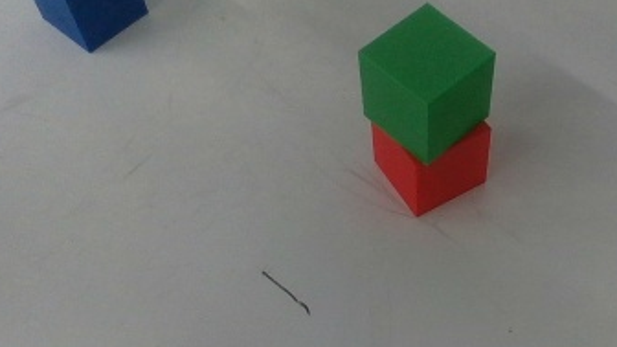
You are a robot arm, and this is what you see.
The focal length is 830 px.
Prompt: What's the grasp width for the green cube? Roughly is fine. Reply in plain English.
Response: I'd say 7 cm.

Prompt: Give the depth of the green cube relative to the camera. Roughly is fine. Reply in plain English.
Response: Its depth is about 41 cm.

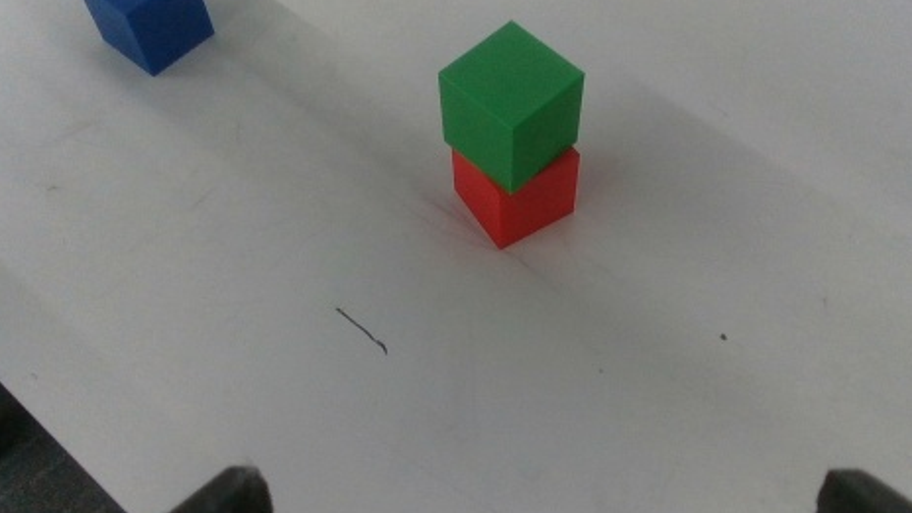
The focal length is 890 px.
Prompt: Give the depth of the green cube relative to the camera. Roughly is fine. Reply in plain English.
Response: Its depth is about 41 cm.

